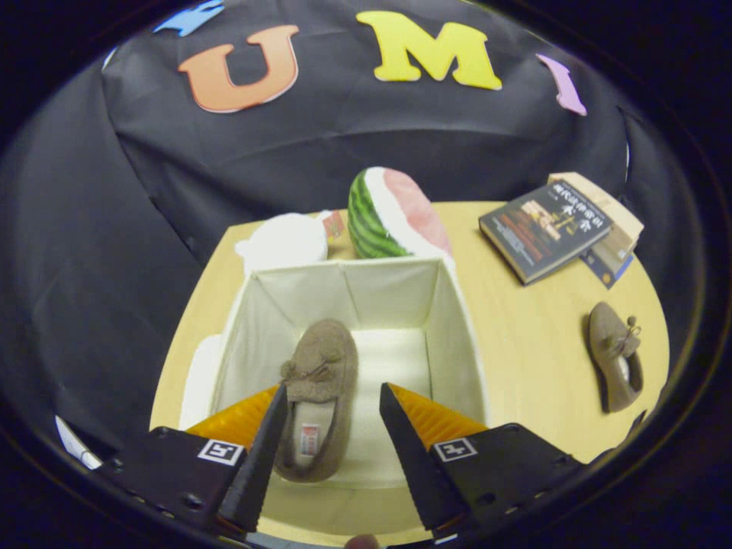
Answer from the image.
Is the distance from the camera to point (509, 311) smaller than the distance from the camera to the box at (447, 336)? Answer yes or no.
no
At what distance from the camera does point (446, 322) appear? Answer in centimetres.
Point (446, 322) sits about 22.1 centimetres away.
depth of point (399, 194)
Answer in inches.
Estimated at 13.8 inches.
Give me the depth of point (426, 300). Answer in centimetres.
Around 27.0 centimetres.
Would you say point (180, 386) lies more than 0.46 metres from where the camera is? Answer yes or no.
no
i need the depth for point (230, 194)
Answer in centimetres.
About 60.0 centimetres.
